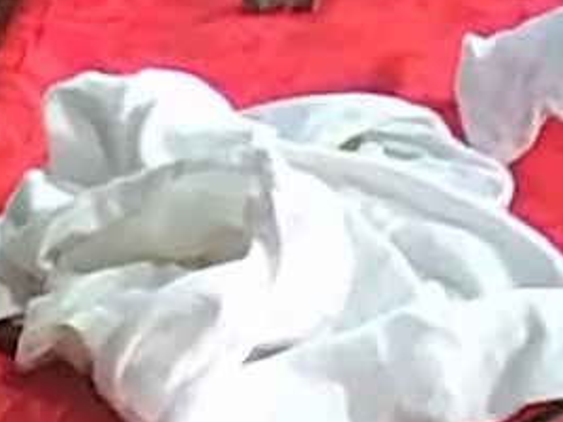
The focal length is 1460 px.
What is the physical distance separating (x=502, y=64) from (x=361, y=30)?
0.519ft

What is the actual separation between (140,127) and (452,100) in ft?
0.619

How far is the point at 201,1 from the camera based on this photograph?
80.0 cm

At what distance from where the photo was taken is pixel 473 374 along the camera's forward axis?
16.43 inches

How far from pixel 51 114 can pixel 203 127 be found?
63mm

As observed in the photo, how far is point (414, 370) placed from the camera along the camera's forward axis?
419mm

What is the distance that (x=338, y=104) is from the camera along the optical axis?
569 millimetres

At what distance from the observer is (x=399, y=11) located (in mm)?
773

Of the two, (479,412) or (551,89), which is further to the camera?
(551,89)

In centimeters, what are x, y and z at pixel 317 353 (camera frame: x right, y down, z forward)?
(1.0, 4.2, 43.0)

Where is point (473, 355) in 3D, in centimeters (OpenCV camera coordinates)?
(5.4, 4.1, 42.1)

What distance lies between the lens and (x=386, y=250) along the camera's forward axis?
0.481 meters

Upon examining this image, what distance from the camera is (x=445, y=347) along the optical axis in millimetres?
421

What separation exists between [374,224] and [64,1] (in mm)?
361

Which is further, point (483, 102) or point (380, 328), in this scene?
point (483, 102)

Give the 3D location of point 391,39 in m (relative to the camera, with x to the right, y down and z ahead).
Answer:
(0.053, -0.084, 0.731)

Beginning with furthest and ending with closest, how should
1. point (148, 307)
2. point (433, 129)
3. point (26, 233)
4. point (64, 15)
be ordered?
point (64, 15) > point (433, 129) > point (26, 233) > point (148, 307)

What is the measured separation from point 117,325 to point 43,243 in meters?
0.064

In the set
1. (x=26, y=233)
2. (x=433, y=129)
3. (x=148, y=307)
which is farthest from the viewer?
(x=433, y=129)

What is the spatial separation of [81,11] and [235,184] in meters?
0.367

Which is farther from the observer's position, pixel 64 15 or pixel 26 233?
pixel 64 15

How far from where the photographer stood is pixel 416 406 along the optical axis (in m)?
0.415

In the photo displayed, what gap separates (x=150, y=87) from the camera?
49.5 cm
